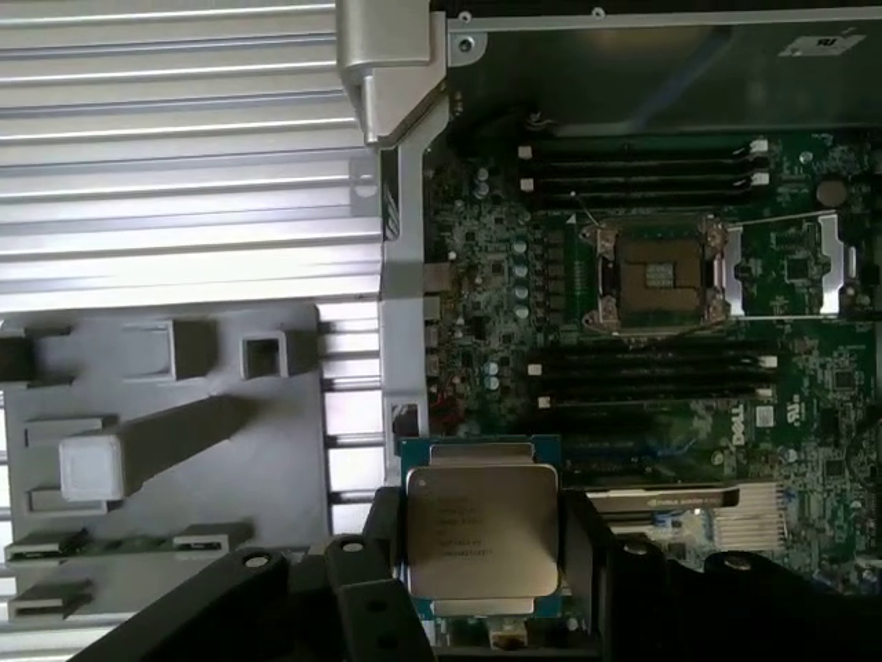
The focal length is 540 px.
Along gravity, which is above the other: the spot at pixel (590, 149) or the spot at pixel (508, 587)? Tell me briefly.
The spot at pixel (508, 587) is higher.
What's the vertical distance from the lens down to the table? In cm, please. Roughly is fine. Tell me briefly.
It's 37 centimetres up.
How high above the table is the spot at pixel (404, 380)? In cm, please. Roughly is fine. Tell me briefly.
Its height is 17 centimetres.
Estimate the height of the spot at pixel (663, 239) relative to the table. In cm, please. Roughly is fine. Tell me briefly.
It's 2 centimetres up.
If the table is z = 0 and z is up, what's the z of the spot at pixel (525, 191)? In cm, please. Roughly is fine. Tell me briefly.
It's 3 centimetres up.
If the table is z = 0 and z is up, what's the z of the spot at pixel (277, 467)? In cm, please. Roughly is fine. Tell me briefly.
Its height is 0 centimetres.
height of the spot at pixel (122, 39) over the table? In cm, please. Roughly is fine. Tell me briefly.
Its height is 0 centimetres.
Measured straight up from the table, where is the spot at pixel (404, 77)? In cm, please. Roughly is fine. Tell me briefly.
It's 16 centimetres up.
